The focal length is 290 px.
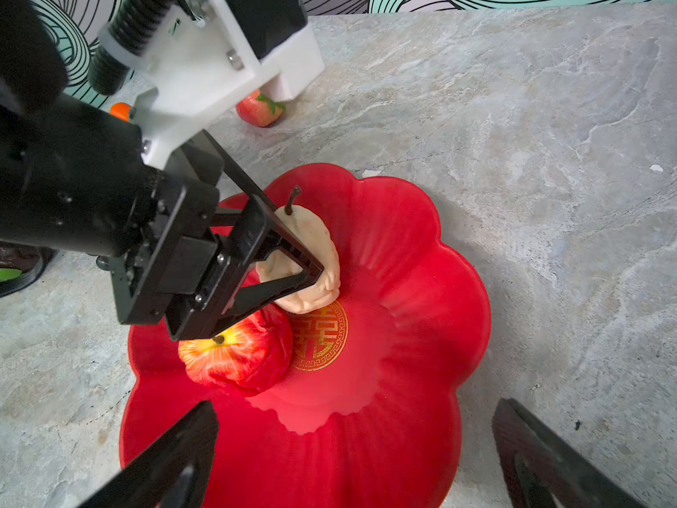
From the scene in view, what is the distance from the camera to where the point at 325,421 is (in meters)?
0.206

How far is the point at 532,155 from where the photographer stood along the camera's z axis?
0.279m

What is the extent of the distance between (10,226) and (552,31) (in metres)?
0.542

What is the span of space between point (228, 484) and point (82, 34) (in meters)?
0.750

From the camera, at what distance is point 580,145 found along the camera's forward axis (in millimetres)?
273

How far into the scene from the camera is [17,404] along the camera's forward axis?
0.284 meters

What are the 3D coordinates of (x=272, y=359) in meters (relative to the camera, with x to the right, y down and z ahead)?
(-0.043, 0.066, 0.196)

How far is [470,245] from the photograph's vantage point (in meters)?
0.245

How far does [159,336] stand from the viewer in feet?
0.750

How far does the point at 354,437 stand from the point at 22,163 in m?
0.201

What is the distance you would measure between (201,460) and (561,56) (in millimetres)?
492

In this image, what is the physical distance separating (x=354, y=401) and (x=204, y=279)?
0.134 m

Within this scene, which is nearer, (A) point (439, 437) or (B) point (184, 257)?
(B) point (184, 257)

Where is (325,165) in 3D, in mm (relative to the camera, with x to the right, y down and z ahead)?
(-11, -76, 264)

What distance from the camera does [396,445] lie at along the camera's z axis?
17.0 centimetres

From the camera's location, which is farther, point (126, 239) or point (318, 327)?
point (318, 327)

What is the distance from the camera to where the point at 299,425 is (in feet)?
0.683

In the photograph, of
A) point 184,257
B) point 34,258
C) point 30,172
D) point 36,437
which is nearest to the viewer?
point 30,172

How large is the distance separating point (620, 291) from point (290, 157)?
1.107ft

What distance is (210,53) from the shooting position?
11.2 centimetres

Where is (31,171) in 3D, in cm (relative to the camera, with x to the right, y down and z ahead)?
(-10.1, -2.5, 9.9)

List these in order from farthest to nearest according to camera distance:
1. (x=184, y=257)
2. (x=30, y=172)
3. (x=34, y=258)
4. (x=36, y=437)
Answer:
1. (x=34, y=258)
2. (x=36, y=437)
3. (x=184, y=257)
4. (x=30, y=172)

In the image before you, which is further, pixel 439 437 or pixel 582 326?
pixel 582 326
